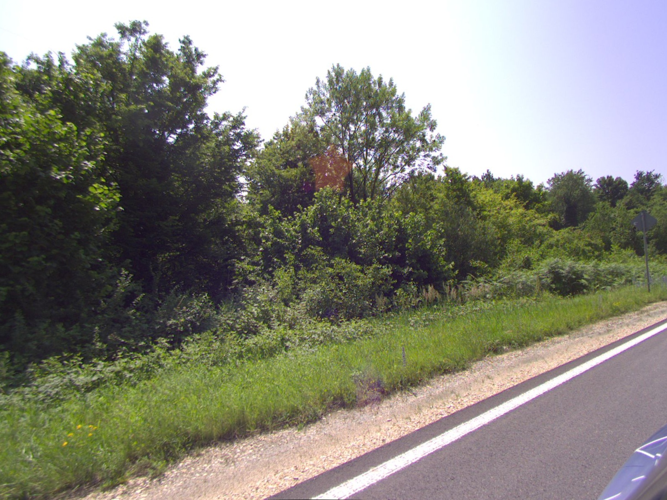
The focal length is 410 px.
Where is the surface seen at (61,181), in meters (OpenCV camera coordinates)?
(-4.80, -1.16, 7.11)

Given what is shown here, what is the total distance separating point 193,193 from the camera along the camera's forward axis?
1190 centimetres

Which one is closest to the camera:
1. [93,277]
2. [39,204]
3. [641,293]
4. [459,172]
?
[39,204]

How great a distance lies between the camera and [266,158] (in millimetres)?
21483

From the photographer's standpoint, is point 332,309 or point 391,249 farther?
point 391,249

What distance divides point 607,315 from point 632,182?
287 feet

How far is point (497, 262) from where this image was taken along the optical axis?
60.8 feet

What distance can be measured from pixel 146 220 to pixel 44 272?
3.99m

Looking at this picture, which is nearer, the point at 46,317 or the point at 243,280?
the point at 46,317

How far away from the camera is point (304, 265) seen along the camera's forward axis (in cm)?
1328

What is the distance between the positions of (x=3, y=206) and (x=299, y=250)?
914 cm

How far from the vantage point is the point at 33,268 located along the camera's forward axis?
255 inches

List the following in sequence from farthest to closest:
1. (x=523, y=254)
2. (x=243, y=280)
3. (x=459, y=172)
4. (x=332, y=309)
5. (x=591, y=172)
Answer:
1. (x=591, y=172)
2. (x=459, y=172)
3. (x=523, y=254)
4. (x=243, y=280)
5. (x=332, y=309)

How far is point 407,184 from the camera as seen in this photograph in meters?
25.8

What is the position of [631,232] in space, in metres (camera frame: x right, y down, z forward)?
(40.45, -2.30, 58.07)

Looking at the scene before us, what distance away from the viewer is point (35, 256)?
21.9ft

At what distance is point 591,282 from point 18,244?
16129 millimetres

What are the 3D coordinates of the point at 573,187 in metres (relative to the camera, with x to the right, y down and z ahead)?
(39.65, -9.99, 70.19)

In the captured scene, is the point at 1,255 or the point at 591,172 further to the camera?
the point at 591,172

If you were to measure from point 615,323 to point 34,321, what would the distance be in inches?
438

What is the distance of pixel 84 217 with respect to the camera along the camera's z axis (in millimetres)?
7315

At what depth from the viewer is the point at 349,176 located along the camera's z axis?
2174 cm

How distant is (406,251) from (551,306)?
14.2ft
